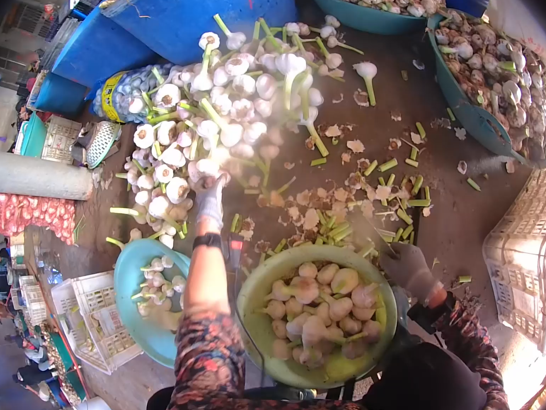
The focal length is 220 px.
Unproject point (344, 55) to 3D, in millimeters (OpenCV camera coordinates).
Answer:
(225, -473, 541)

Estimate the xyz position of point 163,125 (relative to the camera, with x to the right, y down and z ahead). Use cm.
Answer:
(-29.1, -21.9, 50.8)

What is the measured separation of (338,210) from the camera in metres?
0.497

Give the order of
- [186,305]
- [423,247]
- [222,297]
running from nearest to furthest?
[186,305] < [222,297] < [423,247]

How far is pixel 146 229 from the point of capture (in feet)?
2.329

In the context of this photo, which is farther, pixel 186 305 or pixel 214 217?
pixel 214 217

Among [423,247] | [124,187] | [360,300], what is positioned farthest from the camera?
[124,187]

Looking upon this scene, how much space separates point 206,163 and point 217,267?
0.875ft

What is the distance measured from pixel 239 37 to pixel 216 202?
17.47 inches

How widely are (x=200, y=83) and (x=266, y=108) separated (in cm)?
18.4

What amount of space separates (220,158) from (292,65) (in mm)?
287

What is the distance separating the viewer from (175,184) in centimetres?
54.4

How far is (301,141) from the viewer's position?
0.568 m

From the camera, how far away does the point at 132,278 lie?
589 millimetres

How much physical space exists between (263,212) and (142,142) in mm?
398

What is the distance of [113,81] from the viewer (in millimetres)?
613

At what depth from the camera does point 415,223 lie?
0.448 meters

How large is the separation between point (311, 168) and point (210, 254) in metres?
0.331

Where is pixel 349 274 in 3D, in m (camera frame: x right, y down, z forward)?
(0.164, 0.147, 0.431)

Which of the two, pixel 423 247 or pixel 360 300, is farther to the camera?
pixel 423 247

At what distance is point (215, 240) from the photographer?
404mm

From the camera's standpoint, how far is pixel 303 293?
0.442 m

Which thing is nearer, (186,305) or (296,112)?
(186,305)
